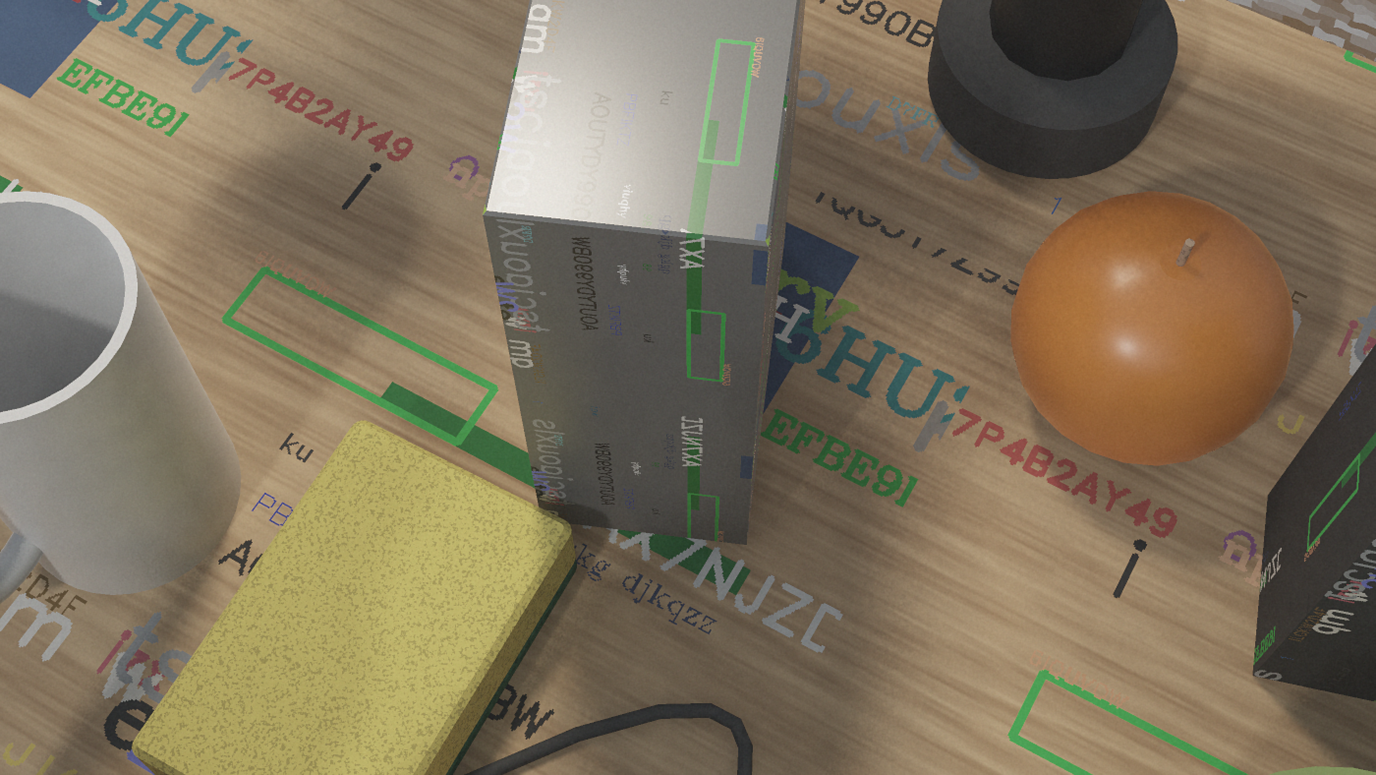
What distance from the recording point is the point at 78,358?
1.678 feet

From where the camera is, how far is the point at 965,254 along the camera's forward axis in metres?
0.565

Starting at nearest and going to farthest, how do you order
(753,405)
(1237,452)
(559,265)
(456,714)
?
(559,265) < (753,405) < (456,714) < (1237,452)

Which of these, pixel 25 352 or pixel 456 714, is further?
pixel 25 352

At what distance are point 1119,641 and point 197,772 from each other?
0.842 feet

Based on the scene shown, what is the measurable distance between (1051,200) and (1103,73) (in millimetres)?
44

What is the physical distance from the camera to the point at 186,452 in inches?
18.79

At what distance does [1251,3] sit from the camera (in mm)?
1524

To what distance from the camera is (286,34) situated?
1.987 feet

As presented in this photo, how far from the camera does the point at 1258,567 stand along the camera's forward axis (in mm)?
515

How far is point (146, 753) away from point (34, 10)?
11.20 inches

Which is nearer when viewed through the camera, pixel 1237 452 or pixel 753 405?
pixel 753 405

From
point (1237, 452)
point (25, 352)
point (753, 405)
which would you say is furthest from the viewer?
point (1237, 452)

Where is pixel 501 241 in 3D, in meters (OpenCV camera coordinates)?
(-0.041, -0.032, 0.384)

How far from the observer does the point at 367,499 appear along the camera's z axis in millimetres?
493

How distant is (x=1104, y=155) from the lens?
22.32 inches

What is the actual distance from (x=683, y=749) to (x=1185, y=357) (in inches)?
6.85

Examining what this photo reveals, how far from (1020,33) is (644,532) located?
0.630 ft

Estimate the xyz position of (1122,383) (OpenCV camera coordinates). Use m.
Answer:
(0.118, -0.001, 0.478)

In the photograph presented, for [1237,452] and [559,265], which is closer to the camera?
[559,265]

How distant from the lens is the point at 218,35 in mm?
606

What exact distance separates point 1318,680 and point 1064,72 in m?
0.197

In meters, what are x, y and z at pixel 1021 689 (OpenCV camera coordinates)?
(0.094, 0.085, 0.498)
